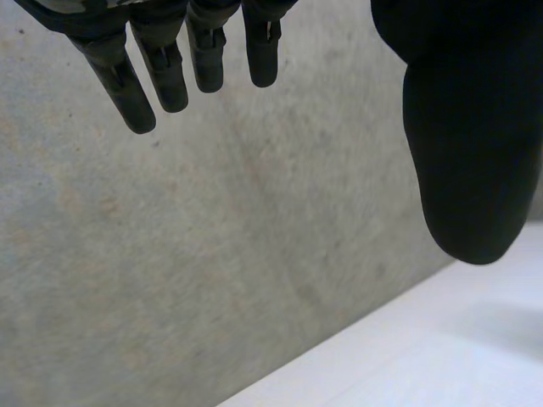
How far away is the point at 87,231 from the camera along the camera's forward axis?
57.1 cm

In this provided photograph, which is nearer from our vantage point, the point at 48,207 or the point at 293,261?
the point at 48,207

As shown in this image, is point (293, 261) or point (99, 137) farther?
point (293, 261)

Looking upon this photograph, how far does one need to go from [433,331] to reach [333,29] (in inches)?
26.31

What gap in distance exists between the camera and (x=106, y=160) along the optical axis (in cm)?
59.1

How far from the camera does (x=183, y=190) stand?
0.629m

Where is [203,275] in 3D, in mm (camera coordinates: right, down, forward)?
(-129, 131, 624)

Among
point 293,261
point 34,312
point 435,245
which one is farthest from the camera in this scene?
point 435,245

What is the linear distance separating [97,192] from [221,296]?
292 mm

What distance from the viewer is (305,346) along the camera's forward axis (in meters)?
0.672

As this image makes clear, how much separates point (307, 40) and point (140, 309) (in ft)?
2.155

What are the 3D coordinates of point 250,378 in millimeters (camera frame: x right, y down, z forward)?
(-41, 328, 631)

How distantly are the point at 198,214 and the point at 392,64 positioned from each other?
59.7 cm

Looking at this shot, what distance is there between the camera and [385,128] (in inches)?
30.91

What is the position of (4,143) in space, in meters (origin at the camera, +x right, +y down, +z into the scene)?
(-0.442, -0.104, 0.545)

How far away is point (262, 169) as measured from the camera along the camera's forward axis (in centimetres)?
68.2

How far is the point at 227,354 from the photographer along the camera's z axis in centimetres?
62.4

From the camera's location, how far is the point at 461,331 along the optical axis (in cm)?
51.8

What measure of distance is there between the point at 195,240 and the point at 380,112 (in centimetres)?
51.7

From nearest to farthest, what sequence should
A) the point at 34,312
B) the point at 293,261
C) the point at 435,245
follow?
the point at 34,312
the point at 293,261
the point at 435,245

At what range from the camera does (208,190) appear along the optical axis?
25.31 inches

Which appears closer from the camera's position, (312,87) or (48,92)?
(48,92)

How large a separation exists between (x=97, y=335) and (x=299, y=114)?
22.50 inches
